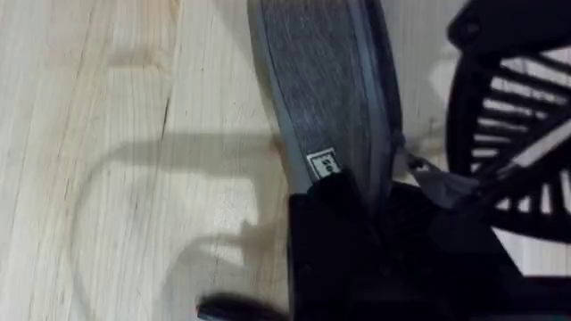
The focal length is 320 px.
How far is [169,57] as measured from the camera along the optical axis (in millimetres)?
252

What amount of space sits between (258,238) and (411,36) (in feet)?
0.699

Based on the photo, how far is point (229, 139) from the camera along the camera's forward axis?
25.1cm

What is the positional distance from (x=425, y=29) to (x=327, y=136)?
163mm

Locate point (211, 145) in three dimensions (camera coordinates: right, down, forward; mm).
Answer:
(-54, -14, 249)

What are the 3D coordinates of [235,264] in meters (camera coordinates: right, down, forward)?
(-0.035, 0.075, 0.243)

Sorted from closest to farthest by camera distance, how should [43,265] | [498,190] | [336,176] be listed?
[498,190] → [336,176] → [43,265]

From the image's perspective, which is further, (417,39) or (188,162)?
(417,39)

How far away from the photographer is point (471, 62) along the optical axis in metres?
0.110

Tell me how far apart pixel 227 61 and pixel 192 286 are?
0.567ft

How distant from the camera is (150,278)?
0.235 meters

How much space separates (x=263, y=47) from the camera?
215 mm

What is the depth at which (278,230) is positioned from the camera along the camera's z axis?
0.249 m

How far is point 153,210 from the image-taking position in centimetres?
23.9

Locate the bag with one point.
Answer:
[326,89]

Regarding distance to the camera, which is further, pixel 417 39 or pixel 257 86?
pixel 417 39

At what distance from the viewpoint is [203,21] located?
258mm

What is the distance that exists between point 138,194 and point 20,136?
0.308 feet
